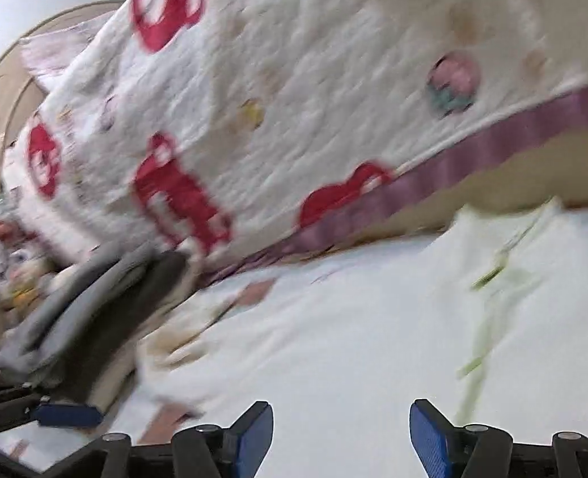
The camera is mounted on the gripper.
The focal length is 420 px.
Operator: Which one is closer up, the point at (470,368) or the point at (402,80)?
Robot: The point at (470,368)
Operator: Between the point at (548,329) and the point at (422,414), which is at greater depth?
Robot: The point at (548,329)
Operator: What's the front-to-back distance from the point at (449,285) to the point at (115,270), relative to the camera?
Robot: Approximately 24 cm
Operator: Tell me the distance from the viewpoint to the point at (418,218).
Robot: Approximately 57 cm
